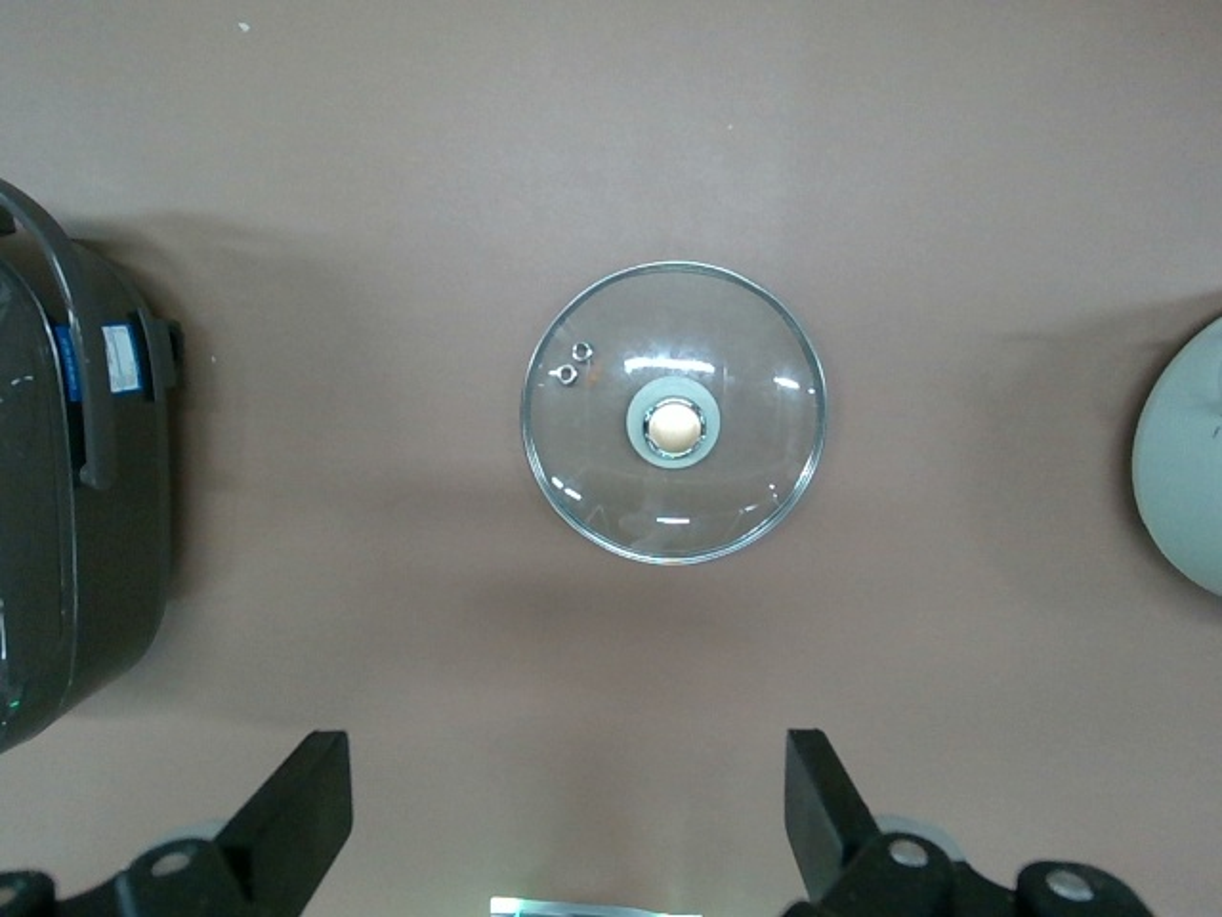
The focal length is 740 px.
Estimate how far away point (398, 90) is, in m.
0.544
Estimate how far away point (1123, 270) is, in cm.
56.2
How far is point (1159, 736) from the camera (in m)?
0.638
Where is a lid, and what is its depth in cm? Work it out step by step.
Location: (674, 411)
Opposite edges: (522, 412), (825, 412)
Size in pixels = 825 - 522 = 303 px
Real size ≈ 24.1 cm
Distance from the camera = focal length · real size / size in pixels = 740 · 24.1 / 303 = 58.9 cm
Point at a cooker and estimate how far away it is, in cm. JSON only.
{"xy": [67, 478], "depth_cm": 44.9}
